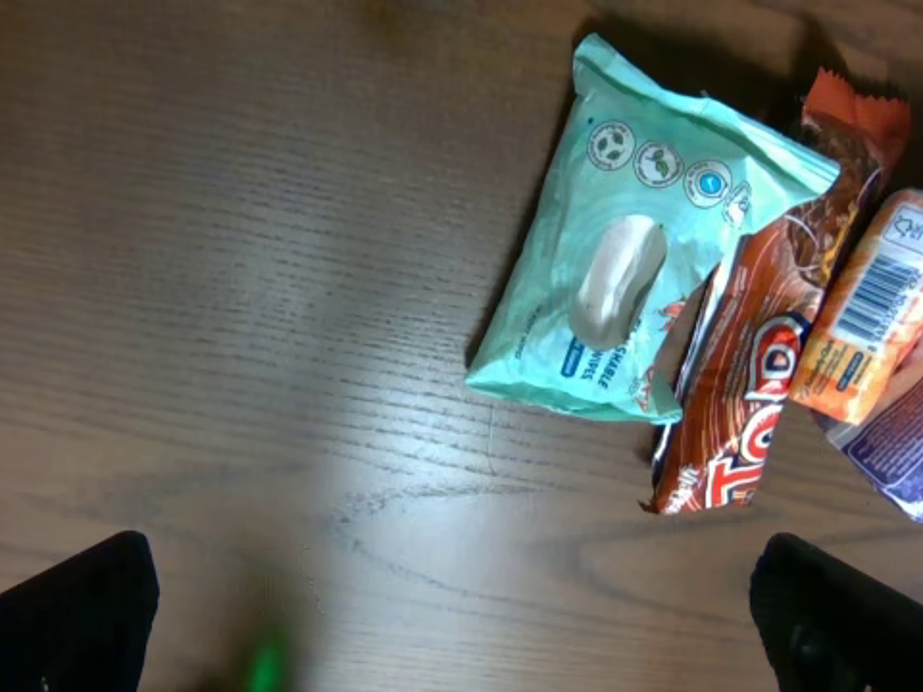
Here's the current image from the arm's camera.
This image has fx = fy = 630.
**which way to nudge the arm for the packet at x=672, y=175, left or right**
Right.

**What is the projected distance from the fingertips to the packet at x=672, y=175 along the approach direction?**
0.111 m.

